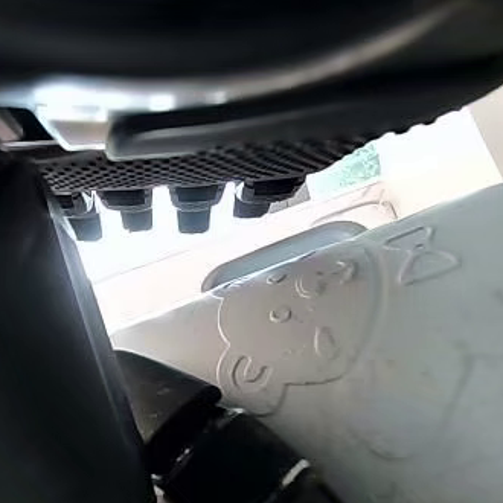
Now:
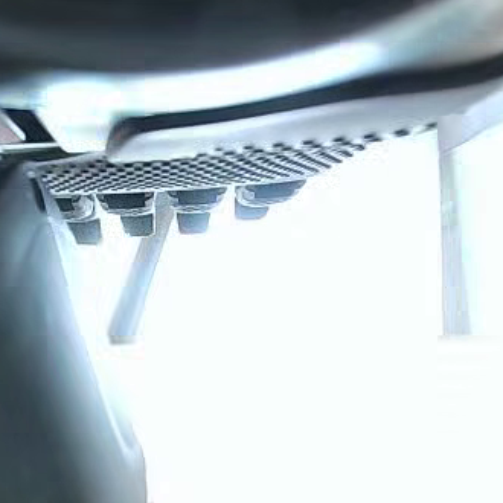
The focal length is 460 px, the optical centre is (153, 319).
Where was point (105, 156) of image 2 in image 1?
on the gripper
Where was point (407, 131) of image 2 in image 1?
on the gripper
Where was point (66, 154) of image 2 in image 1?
on the gripper
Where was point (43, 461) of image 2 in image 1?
on the gripper
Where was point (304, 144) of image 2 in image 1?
on the gripper
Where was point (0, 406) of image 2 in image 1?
on the gripper
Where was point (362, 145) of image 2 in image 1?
on the gripper
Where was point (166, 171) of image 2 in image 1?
on the gripper
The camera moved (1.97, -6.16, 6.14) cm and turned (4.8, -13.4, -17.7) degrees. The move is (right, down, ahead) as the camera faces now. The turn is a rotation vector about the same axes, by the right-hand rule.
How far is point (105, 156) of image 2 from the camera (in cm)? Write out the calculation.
In image 1: it moves with the camera, so can't triangulate
Depth ~ 7.1 cm
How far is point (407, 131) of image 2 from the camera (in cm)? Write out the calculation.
In image 1: it moves with the camera, so can't triangulate
Depth ~ 5.6 cm
